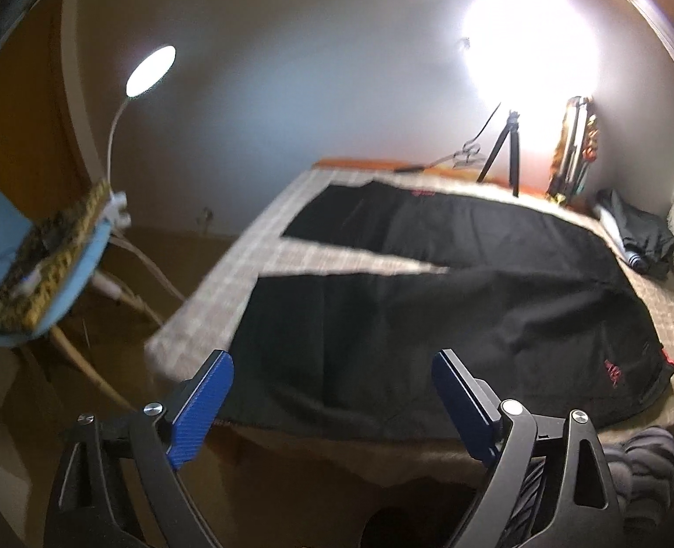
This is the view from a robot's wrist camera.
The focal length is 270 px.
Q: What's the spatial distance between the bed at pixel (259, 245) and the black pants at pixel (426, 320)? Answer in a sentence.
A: The straight-line distance between the bed at pixel (259, 245) and the black pants at pixel (426, 320) is 0.256 meters.
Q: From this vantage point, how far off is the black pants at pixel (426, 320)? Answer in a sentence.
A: The black pants at pixel (426, 320) have a depth from the camera of 0.255 meters.
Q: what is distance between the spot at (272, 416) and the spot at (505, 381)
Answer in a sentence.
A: A straight line from the spot at (272, 416) to the spot at (505, 381) would be 0.210 meters long.
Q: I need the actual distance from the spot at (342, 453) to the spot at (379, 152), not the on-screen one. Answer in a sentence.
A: The distance from the spot at (342, 453) to the spot at (379, 152) is 0.641 meters.
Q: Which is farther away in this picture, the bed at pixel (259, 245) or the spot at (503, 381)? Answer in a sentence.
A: Of the bed at pixel (259, 245) and the spot at (503, 381), the one farther from the camera is the bed at pixel (259, 245).
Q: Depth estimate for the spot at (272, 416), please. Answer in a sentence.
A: The picture puts the spot at (272, 416) at a depth of 0.200 meters.
